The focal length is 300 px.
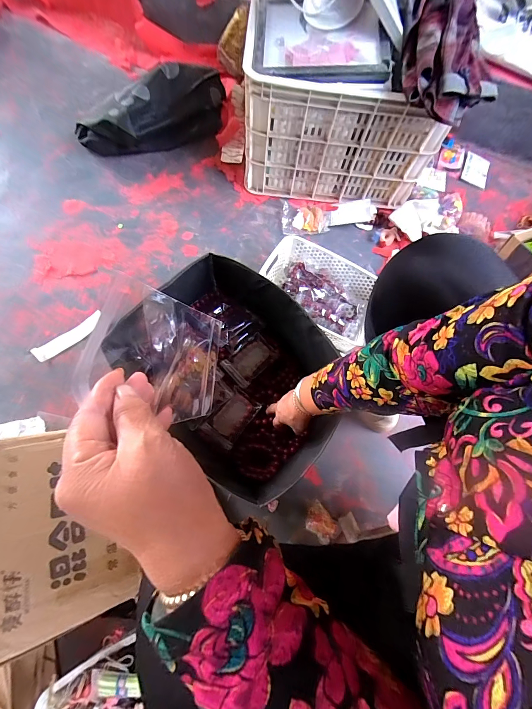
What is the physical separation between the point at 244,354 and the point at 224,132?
0.761 meters

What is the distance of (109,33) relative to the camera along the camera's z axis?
115.8 centimetres

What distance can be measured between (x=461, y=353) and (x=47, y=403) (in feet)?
2.597

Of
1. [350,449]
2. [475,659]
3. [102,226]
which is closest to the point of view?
[475,659]

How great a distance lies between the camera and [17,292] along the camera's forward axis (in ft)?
2.539

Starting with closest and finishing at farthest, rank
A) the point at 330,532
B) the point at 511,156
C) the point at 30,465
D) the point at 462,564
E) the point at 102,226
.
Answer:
1. the point at 462,564
2. the point at 30,465
3. the point at 330,532
4. the point at 102,226
5. the point at 511,156

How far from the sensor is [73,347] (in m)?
0.740

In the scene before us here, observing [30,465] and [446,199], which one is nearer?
[30,465]

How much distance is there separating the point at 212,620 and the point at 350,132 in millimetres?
927

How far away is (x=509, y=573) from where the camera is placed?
0.538ft

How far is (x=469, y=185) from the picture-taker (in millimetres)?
1000

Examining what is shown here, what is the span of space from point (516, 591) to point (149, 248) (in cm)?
91.4

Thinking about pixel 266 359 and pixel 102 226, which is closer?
pixel 266 359

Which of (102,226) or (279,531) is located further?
(102,226)

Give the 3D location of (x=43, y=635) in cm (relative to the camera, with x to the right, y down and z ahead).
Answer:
(-30.0, 38.0, 41.0)

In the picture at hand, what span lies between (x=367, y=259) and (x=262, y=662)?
89.6 centimetres

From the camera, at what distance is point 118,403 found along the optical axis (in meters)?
0.191

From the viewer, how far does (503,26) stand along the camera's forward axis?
0.939 meters

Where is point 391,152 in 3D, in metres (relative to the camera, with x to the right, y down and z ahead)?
(0.316, -0.511, 0.768)

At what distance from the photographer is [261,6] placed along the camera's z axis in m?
0.715

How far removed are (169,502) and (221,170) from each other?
3.382 ft

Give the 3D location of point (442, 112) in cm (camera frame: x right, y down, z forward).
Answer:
(36.7, -50.2, 63.2)

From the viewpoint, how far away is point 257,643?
142 millimetres
